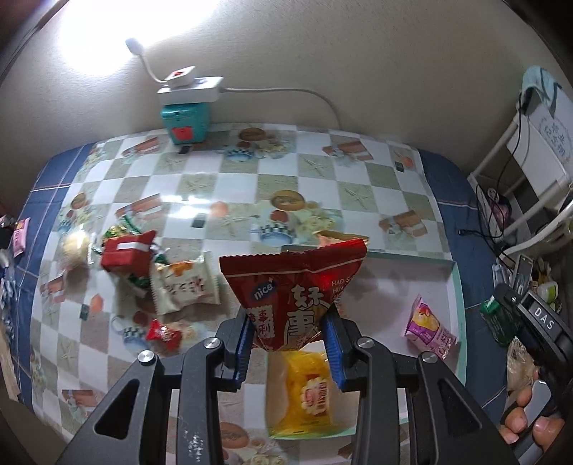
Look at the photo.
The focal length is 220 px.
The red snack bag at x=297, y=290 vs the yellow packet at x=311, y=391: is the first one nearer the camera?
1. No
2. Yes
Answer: 2.
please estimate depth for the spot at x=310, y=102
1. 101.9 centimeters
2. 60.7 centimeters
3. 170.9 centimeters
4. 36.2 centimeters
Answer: 4.
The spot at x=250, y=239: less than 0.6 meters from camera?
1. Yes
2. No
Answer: 1.
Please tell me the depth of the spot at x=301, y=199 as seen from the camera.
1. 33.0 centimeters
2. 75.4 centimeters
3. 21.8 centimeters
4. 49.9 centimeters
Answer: 1.
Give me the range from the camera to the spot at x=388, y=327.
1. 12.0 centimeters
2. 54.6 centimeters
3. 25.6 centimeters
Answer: 3.
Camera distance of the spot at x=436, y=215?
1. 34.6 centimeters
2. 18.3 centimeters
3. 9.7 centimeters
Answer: 1.
